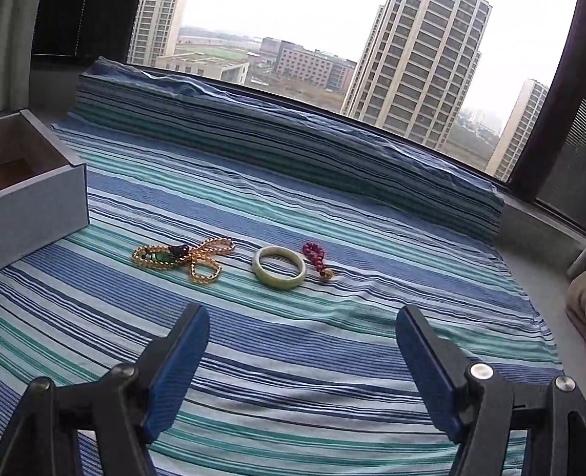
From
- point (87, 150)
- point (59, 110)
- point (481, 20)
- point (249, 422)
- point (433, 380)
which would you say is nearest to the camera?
point (433, 380)

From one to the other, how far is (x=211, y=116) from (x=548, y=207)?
3.617 feet

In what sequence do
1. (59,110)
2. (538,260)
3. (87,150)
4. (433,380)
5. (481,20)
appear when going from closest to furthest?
(433,380), (87,150), (481,20), (59,110), (538,260)

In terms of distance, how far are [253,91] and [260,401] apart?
0.714m

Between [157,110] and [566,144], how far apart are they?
122.4 centimetres

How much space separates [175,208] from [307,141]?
1.098ft

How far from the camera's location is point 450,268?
0.570 m

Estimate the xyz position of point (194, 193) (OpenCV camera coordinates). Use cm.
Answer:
(-17.4, -7.7, 53.4)

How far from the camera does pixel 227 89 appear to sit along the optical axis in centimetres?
72.3

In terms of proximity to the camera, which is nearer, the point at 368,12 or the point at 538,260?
the point at 368,12

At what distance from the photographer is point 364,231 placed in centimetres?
58.8

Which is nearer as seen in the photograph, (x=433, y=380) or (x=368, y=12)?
(x=433, y=380)

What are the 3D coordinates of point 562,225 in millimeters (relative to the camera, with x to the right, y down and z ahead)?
(909, -28, 780)

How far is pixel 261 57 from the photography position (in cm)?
73.4

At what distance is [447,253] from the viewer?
0.609 meters

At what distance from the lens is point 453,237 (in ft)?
2.252

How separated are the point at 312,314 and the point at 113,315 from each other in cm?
23.8

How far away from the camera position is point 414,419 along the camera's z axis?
0.948 feet

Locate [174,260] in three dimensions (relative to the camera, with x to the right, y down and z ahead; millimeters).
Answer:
(-152, 29, 383)

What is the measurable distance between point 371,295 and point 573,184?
38.74 inches

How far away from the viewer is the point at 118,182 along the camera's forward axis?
1.605ft

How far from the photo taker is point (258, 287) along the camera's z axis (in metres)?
0.401

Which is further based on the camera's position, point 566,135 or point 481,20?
point 566,135
